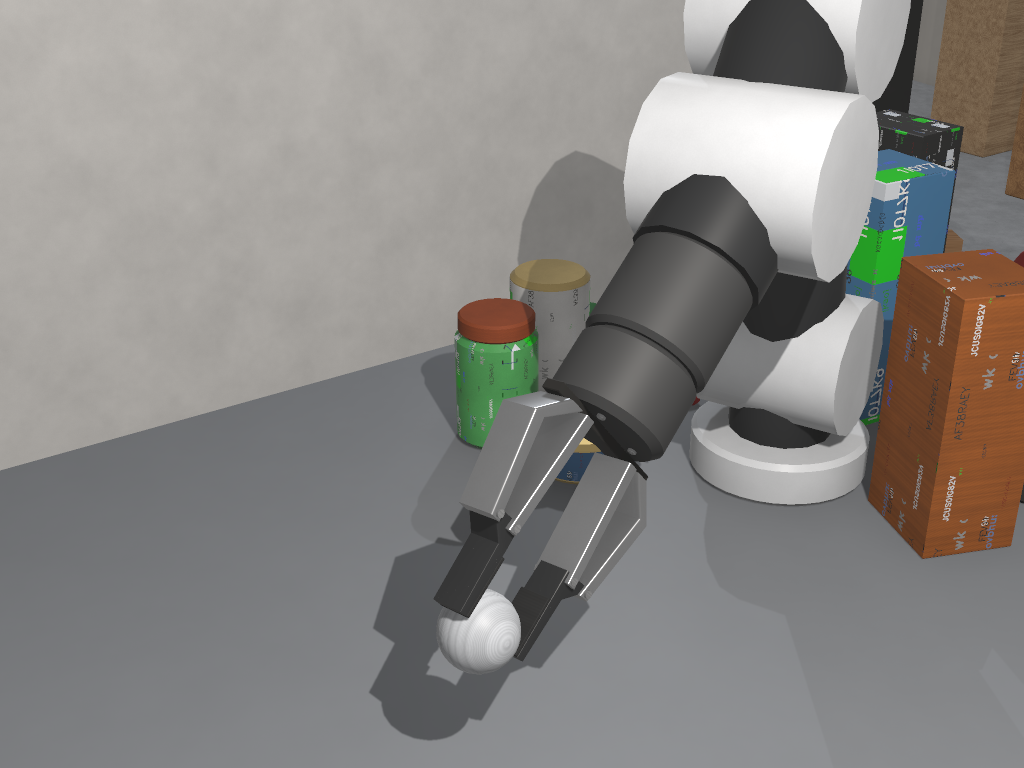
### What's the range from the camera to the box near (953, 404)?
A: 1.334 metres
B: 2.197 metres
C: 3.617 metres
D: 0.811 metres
D

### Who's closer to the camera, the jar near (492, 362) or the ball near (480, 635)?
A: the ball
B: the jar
A

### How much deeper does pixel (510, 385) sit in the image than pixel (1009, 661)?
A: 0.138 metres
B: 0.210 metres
B

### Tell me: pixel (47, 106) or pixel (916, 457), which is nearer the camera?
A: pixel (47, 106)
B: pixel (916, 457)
B

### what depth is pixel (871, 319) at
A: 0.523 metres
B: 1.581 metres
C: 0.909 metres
C

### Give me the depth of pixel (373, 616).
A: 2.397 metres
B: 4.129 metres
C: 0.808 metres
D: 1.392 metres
C

